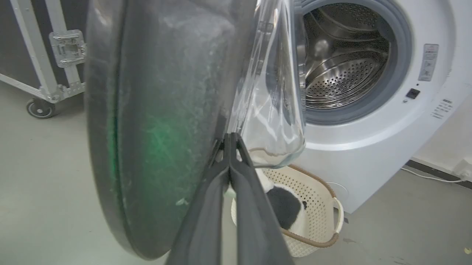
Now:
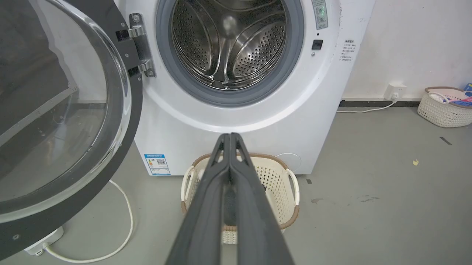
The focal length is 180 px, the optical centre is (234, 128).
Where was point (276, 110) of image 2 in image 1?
[345, 139]
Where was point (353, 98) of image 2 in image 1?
[418, 158]
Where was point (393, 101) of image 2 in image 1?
[462, 178]
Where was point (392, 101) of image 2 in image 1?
[461, 178]
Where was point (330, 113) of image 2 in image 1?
[399, 162]
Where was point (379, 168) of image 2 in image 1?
[424, 239]
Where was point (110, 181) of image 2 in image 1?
hidden
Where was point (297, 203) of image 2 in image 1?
[337, 231]
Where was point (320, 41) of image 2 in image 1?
[417, 91]
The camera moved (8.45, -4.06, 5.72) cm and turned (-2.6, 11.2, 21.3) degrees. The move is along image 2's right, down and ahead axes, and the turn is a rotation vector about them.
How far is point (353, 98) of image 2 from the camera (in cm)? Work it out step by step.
In image 1: (418, 158)
Lens distortion: too large to triangulate
Estimated depth ≈ 107.3 cm
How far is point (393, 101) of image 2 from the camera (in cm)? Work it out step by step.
In image 1: (462, 178)
Lens distortion: too large to triangulate
Estimated depth ≈ 105.1 cm
